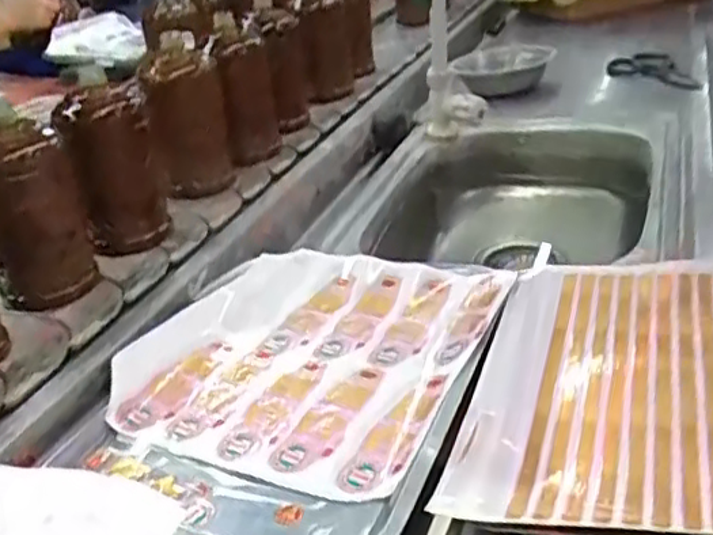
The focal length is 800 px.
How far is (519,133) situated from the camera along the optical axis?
112.7 cm

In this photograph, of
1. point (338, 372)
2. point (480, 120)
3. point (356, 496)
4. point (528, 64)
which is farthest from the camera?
point (528, 64)

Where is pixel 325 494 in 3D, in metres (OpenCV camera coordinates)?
(-0.019, 0.141, 0.492)

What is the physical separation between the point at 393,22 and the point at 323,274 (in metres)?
1.353

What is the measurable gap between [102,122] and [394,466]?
18.15 inches

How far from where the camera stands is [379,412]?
1.829ft

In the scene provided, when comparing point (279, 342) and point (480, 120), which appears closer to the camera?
point (279, 342)

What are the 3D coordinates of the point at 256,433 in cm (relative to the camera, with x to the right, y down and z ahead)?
(-7.0, 11.6, 55.6)

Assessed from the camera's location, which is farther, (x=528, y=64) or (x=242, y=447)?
(x=528, y=64)

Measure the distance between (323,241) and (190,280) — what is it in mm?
329

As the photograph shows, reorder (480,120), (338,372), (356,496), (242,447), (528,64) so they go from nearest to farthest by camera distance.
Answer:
(356,496), (242,447), (338,372), (480,120), (528,64)

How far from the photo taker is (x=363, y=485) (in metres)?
0.493

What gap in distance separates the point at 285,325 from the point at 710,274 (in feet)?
1.156

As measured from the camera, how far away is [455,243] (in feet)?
3.344

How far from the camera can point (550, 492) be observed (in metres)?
0.456

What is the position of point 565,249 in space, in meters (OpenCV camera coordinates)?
(0.265, -0.023, 1.008)

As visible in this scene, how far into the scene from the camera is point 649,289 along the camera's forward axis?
640 mm

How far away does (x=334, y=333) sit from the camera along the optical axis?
0.662 metres

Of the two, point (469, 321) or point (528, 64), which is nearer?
point (469, 321)

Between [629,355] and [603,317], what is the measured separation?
0.156ft

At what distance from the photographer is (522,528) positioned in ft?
1.369

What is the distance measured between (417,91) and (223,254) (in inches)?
19.99

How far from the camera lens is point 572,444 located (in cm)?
49.3
